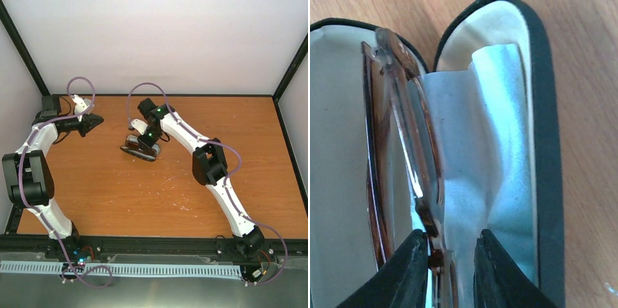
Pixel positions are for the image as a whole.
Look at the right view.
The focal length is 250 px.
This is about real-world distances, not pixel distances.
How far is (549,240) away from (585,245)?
6.0cm

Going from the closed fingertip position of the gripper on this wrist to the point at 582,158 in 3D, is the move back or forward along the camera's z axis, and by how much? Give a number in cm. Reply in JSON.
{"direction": "forward", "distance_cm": 2.4}

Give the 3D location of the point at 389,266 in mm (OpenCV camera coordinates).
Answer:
(-19, 29, 63)

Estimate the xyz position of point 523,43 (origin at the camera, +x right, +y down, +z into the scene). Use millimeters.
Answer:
(18, -34, 78)

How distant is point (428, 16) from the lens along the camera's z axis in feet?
0.402

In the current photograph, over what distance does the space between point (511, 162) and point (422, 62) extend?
0.234 ft

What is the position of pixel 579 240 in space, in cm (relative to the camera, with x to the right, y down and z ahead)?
(5.5, 4.2, 12.4)

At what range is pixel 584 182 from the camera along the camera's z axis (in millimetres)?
121

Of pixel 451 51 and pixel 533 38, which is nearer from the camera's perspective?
pixel 533 38

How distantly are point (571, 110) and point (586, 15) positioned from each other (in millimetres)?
42

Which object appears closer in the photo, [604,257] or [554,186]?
[554,186]

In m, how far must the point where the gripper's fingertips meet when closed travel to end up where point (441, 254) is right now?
0.009

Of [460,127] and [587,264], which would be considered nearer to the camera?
[460,127]

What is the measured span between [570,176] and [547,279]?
5.8 centimetres

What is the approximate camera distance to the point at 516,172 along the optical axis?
8.3cm

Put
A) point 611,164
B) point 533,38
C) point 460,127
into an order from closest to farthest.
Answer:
point 533,38, point 460,127, point 611,164

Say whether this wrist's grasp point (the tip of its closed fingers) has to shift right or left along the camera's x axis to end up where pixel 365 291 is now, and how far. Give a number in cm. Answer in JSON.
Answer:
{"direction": "left", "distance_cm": 1.7}

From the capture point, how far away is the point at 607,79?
0.116 m

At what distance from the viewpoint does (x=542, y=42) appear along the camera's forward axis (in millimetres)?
72

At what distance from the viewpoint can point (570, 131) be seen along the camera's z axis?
12.0 centimetres

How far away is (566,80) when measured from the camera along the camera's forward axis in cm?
11.8

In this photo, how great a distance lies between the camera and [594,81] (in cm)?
11.6

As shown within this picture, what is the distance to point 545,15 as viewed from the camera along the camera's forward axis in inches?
4.58

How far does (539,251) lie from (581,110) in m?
0.072

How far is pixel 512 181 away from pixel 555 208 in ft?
0.050

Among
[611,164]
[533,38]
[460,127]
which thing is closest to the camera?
[533,38]

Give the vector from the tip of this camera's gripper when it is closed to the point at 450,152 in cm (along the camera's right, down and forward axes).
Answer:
(-0.1, -3.3, 0.2)
